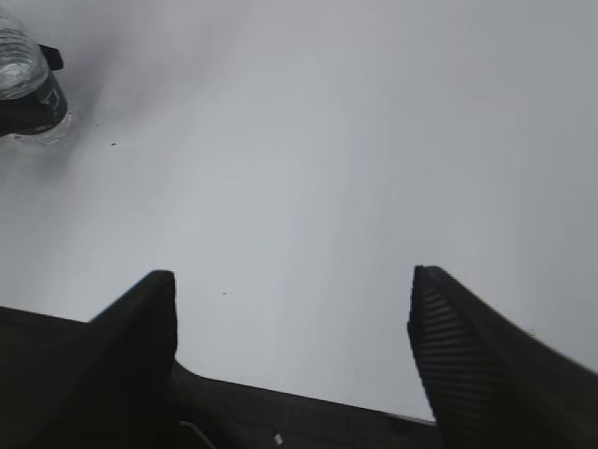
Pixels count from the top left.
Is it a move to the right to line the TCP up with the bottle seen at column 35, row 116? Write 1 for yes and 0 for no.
0
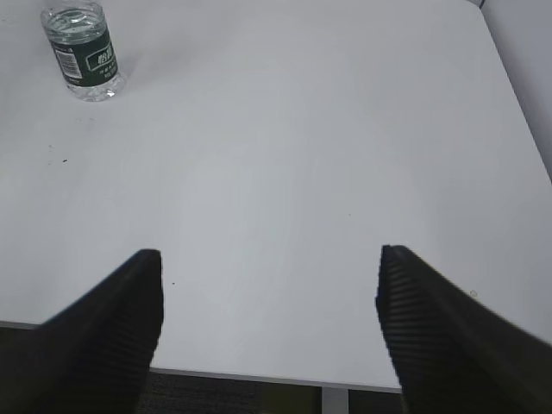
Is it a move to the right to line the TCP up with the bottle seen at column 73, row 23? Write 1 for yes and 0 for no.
0
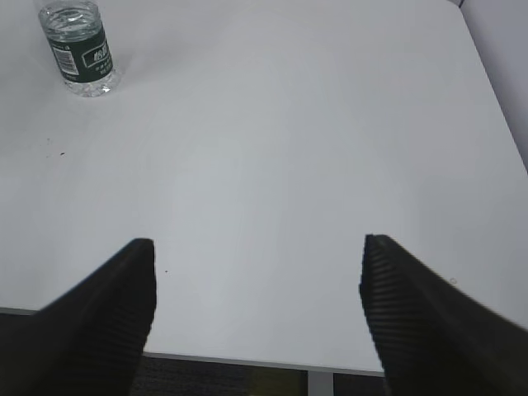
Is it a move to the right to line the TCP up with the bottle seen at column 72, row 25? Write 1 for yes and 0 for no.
0
